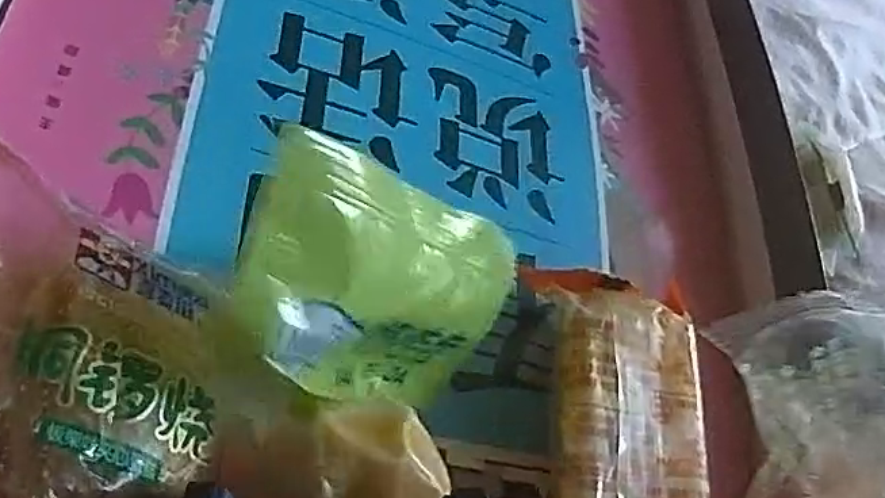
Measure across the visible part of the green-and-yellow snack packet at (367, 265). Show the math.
Actual size ≈ 3.5 cm
Edge pixels: (299, 391), (411, 185)
Size in pixels = √((411 - 299)² + (391 - 185)²) = 234 px
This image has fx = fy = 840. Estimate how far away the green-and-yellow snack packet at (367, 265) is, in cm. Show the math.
Depth = focal length × actual size / size in pixels = 840 × 3.5 / 234 = 12.6 cm
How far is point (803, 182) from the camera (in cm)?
22.5
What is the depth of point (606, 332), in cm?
17.5
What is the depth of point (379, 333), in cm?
12.5
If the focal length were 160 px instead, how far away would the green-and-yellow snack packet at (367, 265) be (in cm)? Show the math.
Depth = focal length × actual size / size in pixels = 160 × 3.5 / 234 = 2.4 cm
